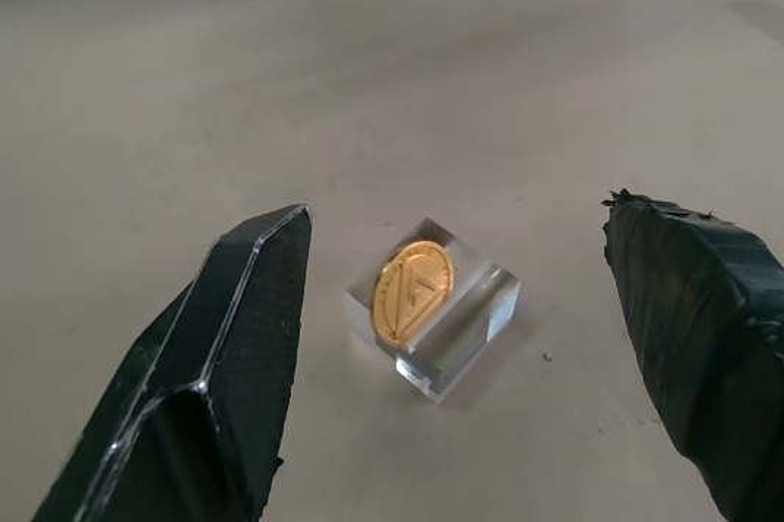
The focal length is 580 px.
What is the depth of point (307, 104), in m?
0.192
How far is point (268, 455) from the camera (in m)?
0.073
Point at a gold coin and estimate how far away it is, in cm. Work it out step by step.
Position in the image: (416, 281)
Edges: (375, 327), (444, 251)
Apparent size = √((444 - 375)² + (327 - 251)²) = 103 px
Physical size ≈ 2.1 cm
Distance from the camera = focal length × physical size / apparent size = 580 × 2.1 / 103 = 11.8 cm
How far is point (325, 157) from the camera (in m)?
0.175
